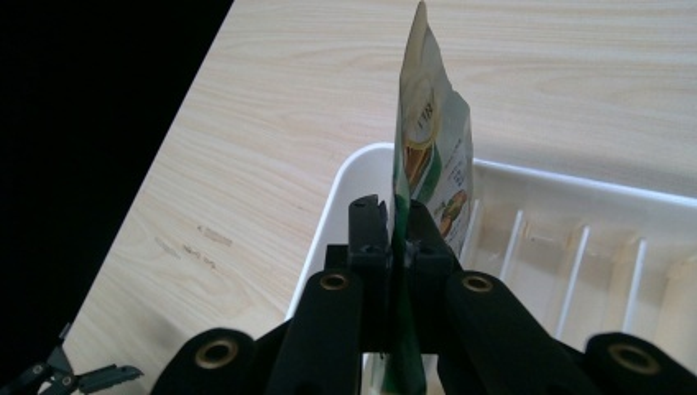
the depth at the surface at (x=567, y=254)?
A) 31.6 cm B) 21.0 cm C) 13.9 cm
B) 21.0 cm
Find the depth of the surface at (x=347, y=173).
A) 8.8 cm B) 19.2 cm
B) 19.2 cm
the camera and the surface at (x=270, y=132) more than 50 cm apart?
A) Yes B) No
B) No
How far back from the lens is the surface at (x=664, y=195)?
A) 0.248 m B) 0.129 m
B) 0.129 m
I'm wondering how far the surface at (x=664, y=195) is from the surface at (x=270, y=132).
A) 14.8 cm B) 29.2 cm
B) 29.2 cm
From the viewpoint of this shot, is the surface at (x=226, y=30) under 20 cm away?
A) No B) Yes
A) No
